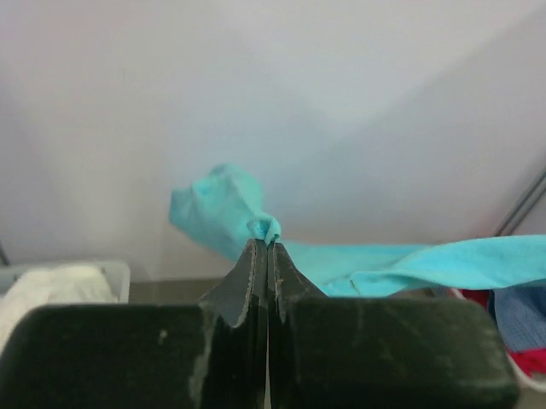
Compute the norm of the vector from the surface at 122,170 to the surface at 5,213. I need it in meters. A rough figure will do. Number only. 0.22
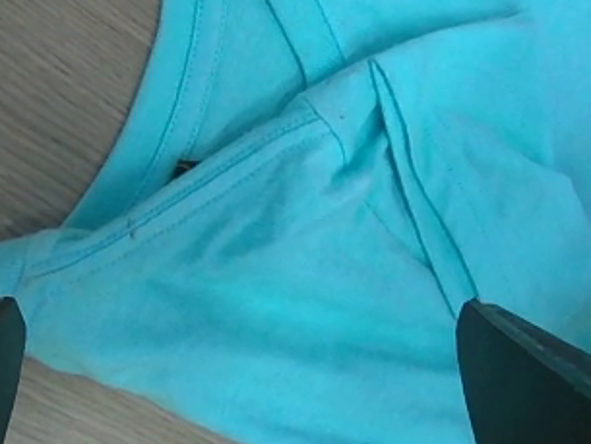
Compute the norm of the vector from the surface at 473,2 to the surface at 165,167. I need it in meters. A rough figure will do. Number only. 0.14
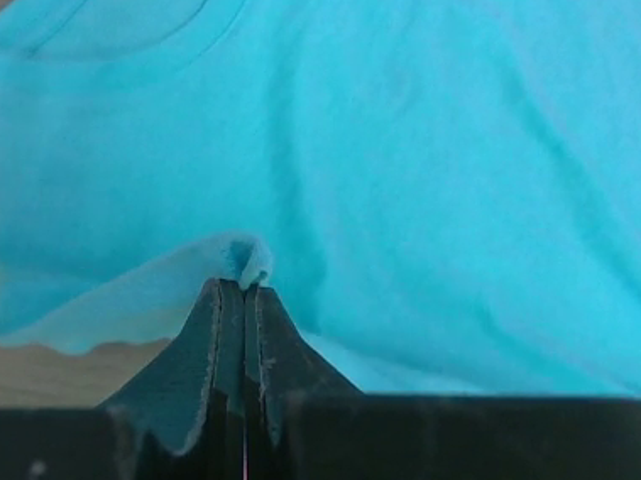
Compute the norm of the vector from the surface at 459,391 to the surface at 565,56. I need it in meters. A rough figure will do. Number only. 0.19
